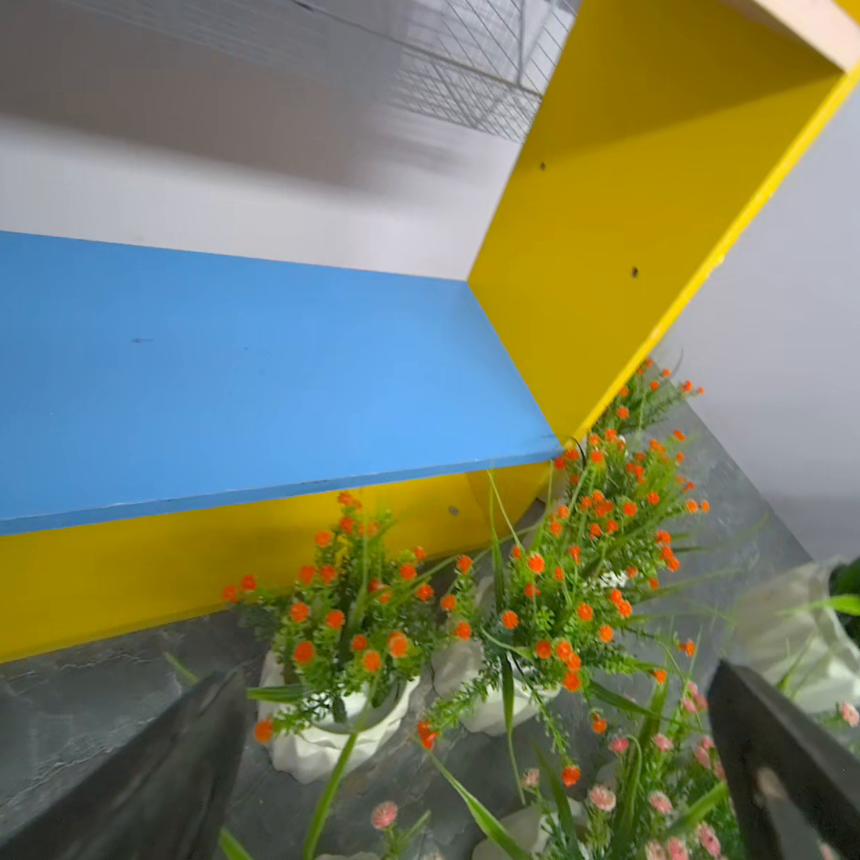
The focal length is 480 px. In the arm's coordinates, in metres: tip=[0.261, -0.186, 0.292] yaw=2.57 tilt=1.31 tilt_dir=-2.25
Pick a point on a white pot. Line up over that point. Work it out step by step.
White pot: pixel (780, 637)
Spot straight below the gripper: (334, 830)
Error right in the image ~ 0.289 m
Error up in the image ~ 0.116 m
Image right, in the arm's axes = (cos(yaw), sin(yaw)) = (cos(2.57), sin(2.57)) = (-0.841, 0.541)
Image up, in the arm's axes = (-sin(yaw), cos(yaw)) = (-0.541, -0.841)
Move = error right * image right + error up * image up = 0.289 * (-0.841, 0.541) + 0.116 * (-0.541, -0.841) = (-0.306, 0.059) m
New position = tip + move = (0.261, -0.186) + (-0.306, 0.059) = (-0.045, -0.127) m
Length of the move = sqrt((-0.306)**2 + 0.059**2) = 0.312 m
Lined up to begin with (within 0.02 m)? 0.312 >= 0.02, so no
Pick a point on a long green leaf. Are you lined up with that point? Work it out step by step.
Long green leaf: pixel (341, 765)
Spot straight below the gripper: (334, 830)
Error right in the image ~ -0.001 m
Error up in the image ~ 0.021 m
Image right, in the arm's axes = (cos(yaw), sin(yaw)) = (cos(2.57), sin(2.57)) = (-0.841, 0.541)
Image up, in the arm's axes = (-sin(yaw), cos(yaw)) = (-0.541, -0.841)
Move = error right * image right + error up * image up = -0.001 * (-0.841, 0.541) + 0.021 * (-0.541, -0.841) = (-0.011, -0.018) m
New position = tip + move = (0.261, -0.186) + (-0.011, -0.018) = (0.250, -0.204) m
Length of the move = sqrt((-0.011)**2 + (-0.018)**2) = 0.021 m
Lined up (within 0.02 m)? 0.021 >= 0.02, so no
